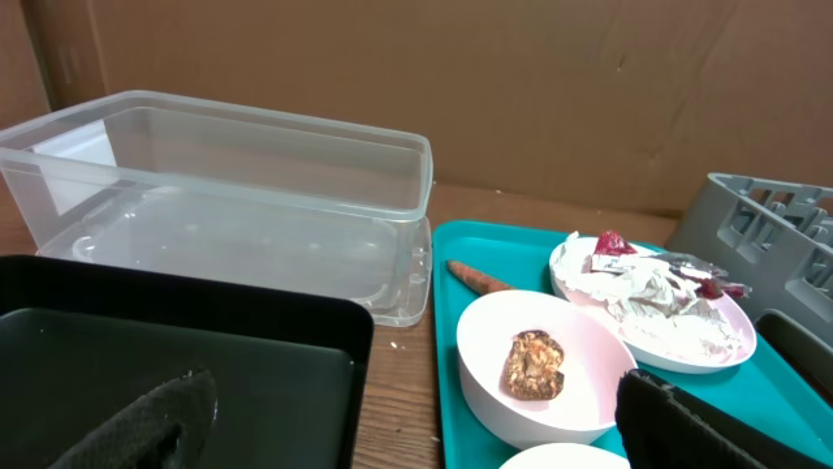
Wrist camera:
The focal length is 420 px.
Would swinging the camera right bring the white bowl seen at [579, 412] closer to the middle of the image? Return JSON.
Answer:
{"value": "yes"}
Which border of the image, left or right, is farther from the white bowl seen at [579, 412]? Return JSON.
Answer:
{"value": "left"}
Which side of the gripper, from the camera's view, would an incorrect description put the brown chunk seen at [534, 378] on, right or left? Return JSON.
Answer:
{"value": "left"}
